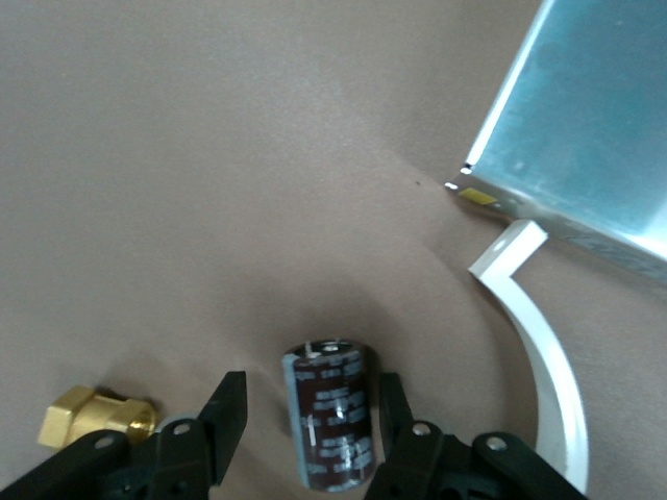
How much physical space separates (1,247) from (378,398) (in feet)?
0.579

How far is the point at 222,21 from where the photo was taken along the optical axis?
0.531 feet

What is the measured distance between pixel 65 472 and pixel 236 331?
7.7 centimetres

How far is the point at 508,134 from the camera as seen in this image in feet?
0.384

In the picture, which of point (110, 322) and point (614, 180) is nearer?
point (614, 180)

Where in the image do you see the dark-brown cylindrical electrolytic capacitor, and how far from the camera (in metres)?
[328, 416], 0.137 metres

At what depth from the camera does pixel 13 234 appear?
176 millimetres

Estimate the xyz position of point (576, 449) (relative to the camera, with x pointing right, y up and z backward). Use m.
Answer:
(0.081, -0.066, -0.135)

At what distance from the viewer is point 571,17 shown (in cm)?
11.3

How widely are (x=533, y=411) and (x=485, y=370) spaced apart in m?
0.024

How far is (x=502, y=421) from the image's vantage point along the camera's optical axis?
156 mm

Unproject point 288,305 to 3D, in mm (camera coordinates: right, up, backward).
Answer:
(-20, -21, -164)

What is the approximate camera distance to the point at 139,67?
0.546 feet

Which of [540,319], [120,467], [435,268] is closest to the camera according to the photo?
[120,467]

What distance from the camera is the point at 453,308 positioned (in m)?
0.157

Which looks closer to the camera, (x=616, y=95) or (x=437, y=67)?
(x=616, y=95)

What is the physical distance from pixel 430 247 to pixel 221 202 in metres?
0.086

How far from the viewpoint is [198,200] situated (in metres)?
0.166
